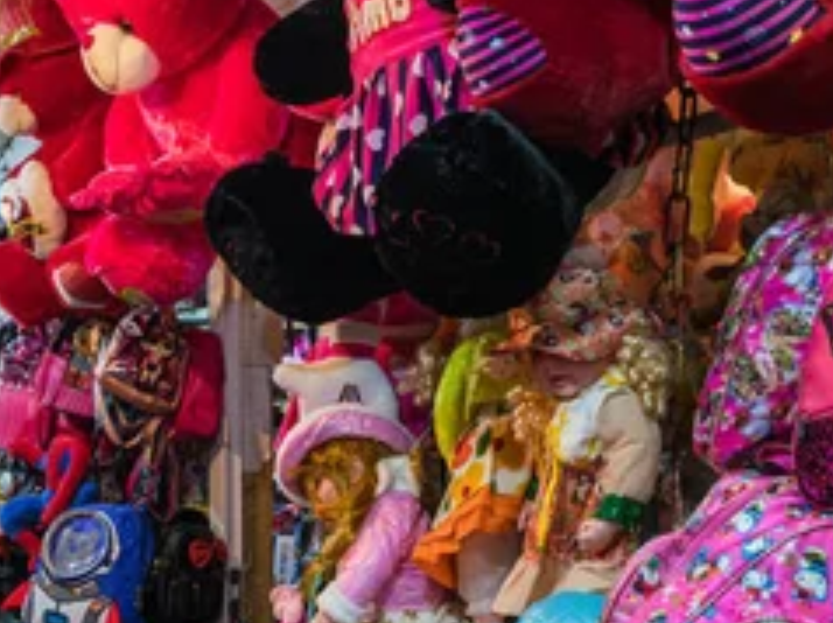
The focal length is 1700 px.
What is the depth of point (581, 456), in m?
1.80
